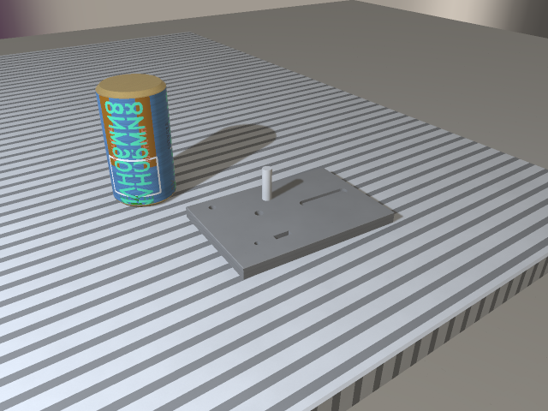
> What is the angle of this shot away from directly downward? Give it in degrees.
59
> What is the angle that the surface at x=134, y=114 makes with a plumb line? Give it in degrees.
0
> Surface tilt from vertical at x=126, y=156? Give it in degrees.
0
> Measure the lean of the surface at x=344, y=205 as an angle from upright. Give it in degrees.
90
